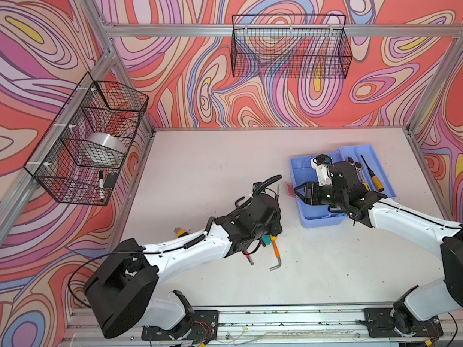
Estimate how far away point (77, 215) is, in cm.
81.0
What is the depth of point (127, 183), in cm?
108.5
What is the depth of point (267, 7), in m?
0.891
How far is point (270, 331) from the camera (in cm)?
74.1
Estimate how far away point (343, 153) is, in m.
0.997
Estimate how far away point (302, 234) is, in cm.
92.5
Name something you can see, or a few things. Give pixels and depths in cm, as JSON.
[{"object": "silver tape roll", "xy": [105, 139], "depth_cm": 75.5}]
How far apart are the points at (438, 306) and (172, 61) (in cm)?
107.2
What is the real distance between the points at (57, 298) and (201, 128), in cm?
77.8
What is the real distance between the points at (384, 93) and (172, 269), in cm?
105.2
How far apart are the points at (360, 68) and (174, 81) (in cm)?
73.0
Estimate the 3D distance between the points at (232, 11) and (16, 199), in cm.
77.1
